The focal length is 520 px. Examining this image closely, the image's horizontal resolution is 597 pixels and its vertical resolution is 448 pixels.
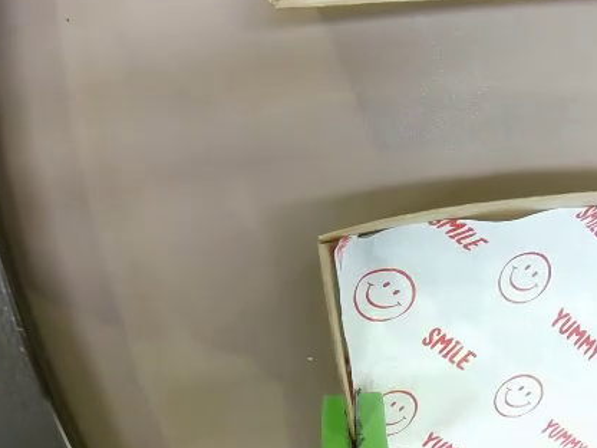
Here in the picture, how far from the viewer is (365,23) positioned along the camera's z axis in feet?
0.45

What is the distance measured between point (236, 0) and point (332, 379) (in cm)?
12.0

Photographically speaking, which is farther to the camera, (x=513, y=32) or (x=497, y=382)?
(x=497, y=382)

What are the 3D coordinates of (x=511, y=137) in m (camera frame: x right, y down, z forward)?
(0.062, -0.026, 0.142)

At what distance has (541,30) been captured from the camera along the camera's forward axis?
13.4 cm

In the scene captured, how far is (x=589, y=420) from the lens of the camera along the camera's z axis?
16.0 cm

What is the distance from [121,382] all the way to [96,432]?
1.08 inches

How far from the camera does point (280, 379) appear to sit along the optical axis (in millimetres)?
165

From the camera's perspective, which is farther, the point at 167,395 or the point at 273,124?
the point at 167,395

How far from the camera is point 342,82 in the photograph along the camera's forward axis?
5.57 inches

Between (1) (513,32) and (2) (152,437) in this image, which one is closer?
(1) (513,32)

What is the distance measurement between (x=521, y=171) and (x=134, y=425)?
15.7 centimetres

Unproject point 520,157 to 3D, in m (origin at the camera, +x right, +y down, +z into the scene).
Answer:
(0.065, -0.021, 0.143)

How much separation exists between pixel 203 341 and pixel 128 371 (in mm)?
31

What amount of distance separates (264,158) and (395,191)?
39 millimetres

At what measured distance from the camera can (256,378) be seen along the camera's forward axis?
0.541 ft

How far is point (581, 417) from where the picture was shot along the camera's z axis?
0.526 feet

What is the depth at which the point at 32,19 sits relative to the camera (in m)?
0.14

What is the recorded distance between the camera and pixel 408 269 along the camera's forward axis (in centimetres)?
14.6

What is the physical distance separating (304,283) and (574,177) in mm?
90

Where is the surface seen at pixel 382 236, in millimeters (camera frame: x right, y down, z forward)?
(23, 3, 144)
